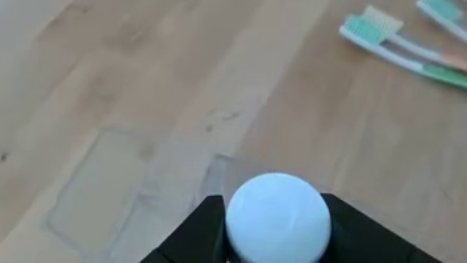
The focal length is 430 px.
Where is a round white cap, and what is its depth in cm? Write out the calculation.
Position in the image: (279, 215)
Opposite edges: (225, 224), (329, 224)
Apparent size = 329 - 225 = 104 px
Actual size: about 2.2 cm
Depth = focal length * actual size / apparent size = 430 * 2.2 / 104 = 9.1 cm
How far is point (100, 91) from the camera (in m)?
0.312
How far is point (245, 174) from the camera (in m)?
0.277
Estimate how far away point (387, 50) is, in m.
0.314
